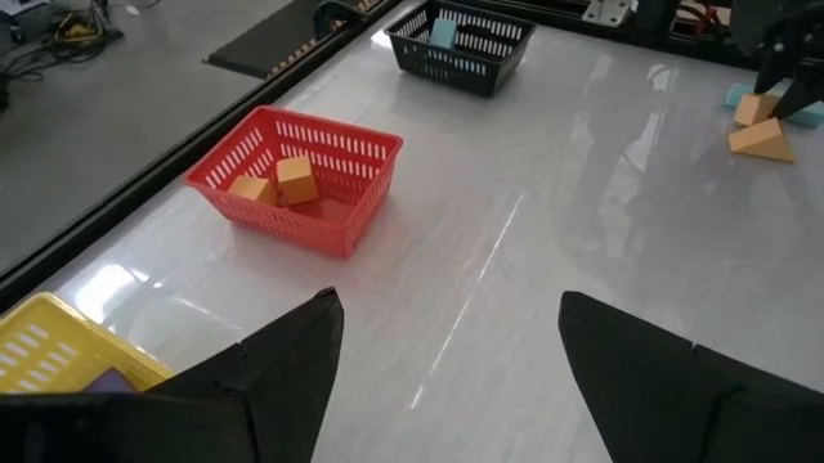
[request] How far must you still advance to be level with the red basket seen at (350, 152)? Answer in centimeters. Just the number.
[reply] 28.8
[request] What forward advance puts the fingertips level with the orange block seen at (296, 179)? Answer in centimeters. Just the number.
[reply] 26.8
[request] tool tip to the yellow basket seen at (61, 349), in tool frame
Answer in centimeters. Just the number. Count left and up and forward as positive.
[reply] [25.0, -11.2, 13.8]
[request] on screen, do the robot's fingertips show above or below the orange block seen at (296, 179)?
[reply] Below.
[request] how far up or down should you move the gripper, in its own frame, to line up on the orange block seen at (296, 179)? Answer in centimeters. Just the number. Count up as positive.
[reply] -2.4
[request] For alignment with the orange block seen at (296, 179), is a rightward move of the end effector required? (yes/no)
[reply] No.
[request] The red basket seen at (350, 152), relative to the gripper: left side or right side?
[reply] left
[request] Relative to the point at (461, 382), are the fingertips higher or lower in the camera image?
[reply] Higher.
